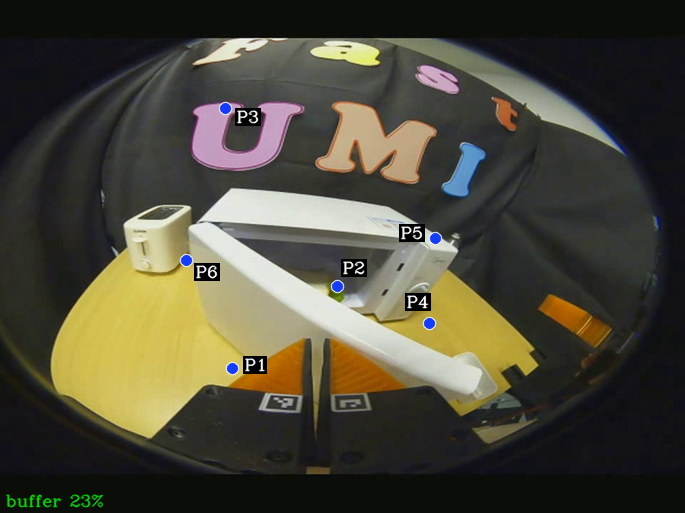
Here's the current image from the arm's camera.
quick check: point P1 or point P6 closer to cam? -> point P1
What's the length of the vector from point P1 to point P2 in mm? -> 239
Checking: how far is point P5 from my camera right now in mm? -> 367
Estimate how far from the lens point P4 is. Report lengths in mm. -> 499
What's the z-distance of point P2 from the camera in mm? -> 396
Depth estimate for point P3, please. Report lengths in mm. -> 425
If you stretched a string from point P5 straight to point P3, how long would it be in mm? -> 623
